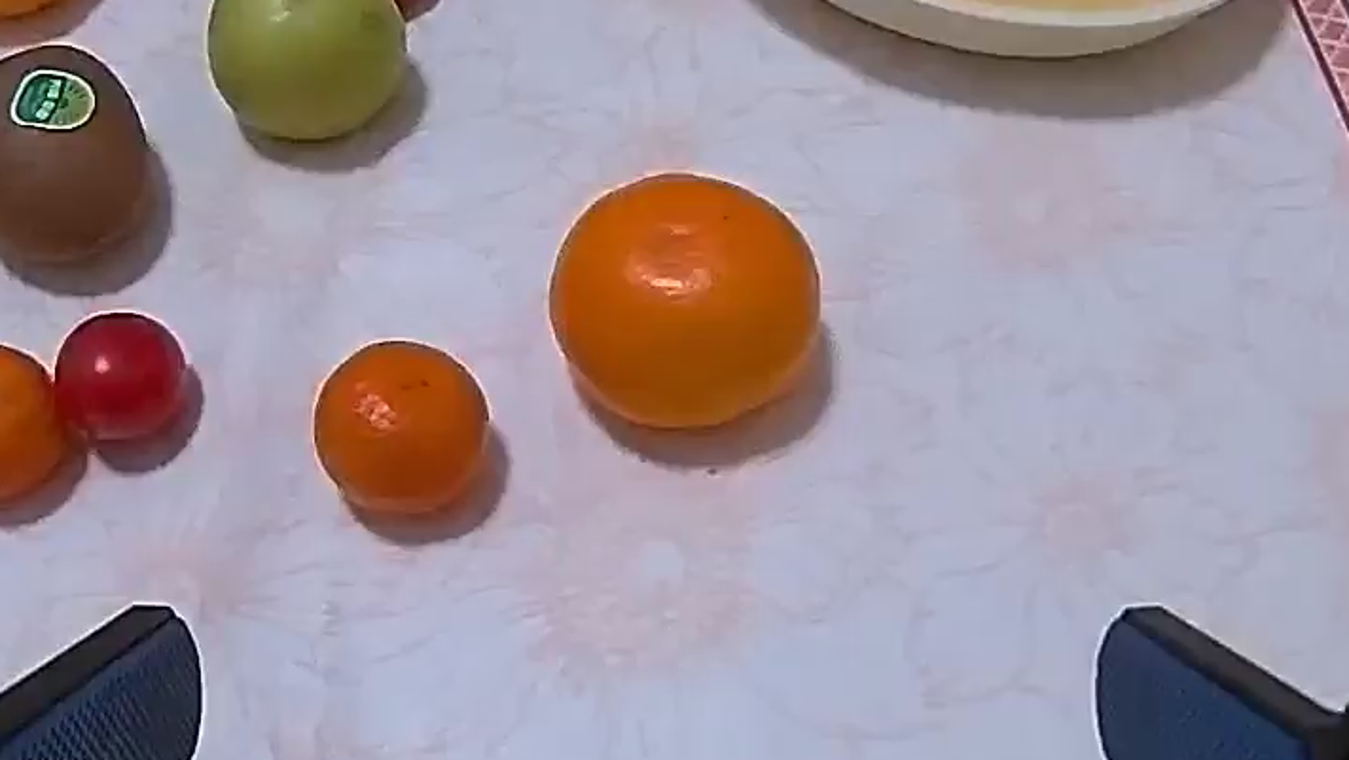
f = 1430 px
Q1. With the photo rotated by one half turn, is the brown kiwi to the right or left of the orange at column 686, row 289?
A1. Right

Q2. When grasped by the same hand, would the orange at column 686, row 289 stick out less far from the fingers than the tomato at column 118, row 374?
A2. No

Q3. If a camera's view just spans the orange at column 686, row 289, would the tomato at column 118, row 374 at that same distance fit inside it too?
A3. Yes

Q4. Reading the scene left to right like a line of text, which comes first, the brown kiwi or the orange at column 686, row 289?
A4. The brown kiwi

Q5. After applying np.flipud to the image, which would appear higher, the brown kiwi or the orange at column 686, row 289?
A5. The orange

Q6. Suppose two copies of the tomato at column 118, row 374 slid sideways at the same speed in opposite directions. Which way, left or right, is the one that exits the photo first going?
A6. Left

